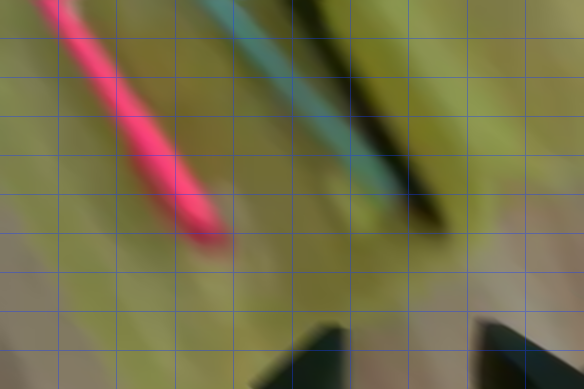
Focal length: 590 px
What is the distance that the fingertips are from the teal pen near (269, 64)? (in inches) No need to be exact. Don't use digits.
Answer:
Six inches
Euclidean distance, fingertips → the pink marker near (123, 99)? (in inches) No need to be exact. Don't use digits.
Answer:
Seven inches
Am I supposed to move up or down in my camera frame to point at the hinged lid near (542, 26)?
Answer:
Up
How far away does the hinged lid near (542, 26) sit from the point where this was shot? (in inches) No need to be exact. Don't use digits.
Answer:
Nine inches
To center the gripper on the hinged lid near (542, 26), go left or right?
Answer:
Right
